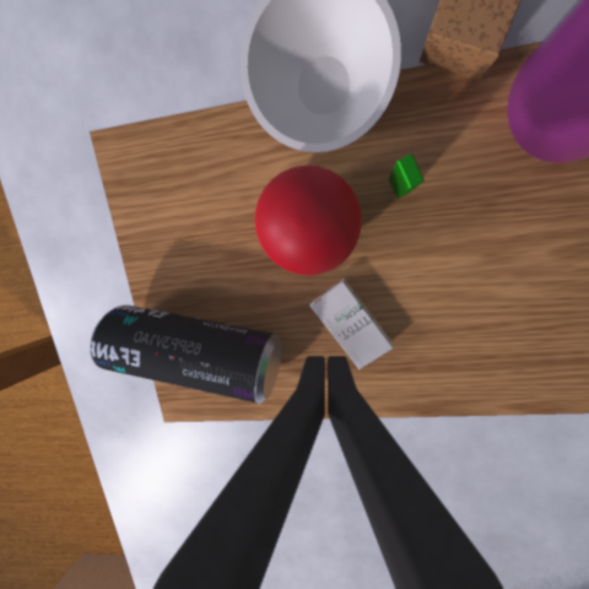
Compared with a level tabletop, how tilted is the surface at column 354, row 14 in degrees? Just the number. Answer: 48
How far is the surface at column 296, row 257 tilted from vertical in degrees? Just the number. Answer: 53
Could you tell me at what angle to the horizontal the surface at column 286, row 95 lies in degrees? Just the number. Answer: 37
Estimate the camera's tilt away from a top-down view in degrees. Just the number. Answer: 18
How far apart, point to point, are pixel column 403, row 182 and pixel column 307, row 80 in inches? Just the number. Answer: 4.2
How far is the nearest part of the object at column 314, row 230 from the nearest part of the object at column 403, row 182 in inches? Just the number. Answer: 1.0
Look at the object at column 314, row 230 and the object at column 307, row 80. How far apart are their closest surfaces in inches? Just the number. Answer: 0.4
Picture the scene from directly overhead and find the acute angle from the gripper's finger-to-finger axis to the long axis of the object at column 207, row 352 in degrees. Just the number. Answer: 9
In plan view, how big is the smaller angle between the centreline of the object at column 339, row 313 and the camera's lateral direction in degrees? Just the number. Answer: 51
